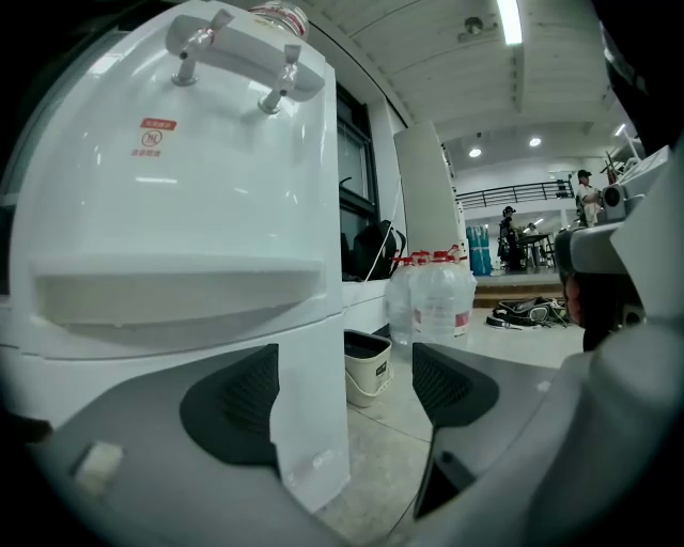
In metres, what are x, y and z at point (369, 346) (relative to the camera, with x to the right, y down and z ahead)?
(0.094, 0.289, 0.565)

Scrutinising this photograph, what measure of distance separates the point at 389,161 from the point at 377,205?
471 mm

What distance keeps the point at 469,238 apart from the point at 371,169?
2.21 meters

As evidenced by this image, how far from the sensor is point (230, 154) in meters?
0.11

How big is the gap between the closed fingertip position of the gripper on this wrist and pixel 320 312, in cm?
5.6

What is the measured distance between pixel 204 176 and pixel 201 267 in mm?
91

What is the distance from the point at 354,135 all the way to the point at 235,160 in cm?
176.7

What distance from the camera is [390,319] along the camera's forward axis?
3.017ft

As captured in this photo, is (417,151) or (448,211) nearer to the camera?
(448,211)

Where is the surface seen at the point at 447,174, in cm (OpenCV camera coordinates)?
(83.9, -77.5, 106.9)

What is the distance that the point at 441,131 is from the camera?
1902mm

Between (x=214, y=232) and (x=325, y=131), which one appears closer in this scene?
(x=214, y=232)

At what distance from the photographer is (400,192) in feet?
4.35

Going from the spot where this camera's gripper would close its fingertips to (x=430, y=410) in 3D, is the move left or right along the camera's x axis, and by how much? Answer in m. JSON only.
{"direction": "right", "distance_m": 0.037}

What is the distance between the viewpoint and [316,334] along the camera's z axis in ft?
0.50

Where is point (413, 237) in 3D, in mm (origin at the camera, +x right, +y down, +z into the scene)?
(578, -268, 1277)

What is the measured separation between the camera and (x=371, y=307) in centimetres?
84.5

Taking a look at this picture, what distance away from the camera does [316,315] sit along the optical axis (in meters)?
0.15

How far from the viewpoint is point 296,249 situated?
16.1cm

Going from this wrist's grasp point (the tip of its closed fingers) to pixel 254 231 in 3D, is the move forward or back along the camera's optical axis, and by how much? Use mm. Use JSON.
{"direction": "forward", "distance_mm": 23}

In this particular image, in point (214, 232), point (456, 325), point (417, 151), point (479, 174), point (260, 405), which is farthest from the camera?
point (479, 174)

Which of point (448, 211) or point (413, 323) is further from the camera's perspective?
point (448, 211)

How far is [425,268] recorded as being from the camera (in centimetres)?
68.9

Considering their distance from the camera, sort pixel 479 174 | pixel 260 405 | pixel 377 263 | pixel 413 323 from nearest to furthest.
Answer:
pixel 260 405 → pixel 413 323 → pixel 377 263 → pixel 479 174

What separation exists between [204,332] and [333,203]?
0.17m

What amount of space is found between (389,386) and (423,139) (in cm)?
185.2

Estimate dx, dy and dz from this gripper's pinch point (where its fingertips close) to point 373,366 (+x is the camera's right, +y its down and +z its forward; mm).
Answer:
(77, 229, 311)
